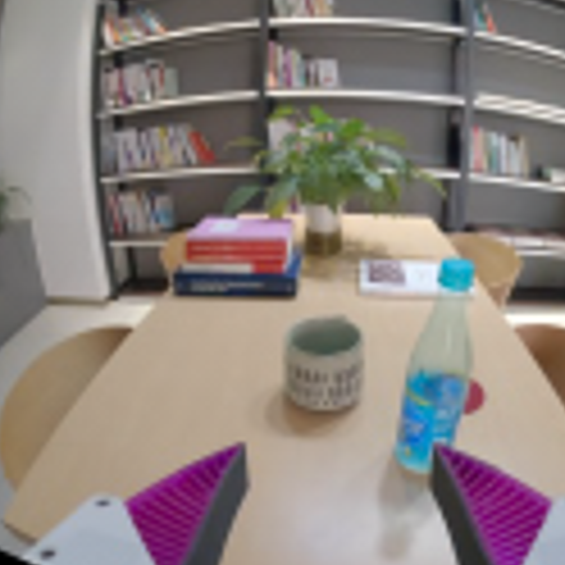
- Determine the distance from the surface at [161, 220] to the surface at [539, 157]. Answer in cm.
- Roughly 249 centimeters in a straight line.
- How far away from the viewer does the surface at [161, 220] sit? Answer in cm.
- Maybe 251 centimeters.
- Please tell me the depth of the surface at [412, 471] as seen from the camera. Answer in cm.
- Estimated at 37 centimeters.
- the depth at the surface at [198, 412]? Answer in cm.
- Maybe 48 centimeters.
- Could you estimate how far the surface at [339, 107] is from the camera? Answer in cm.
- Around 219 centimeters.
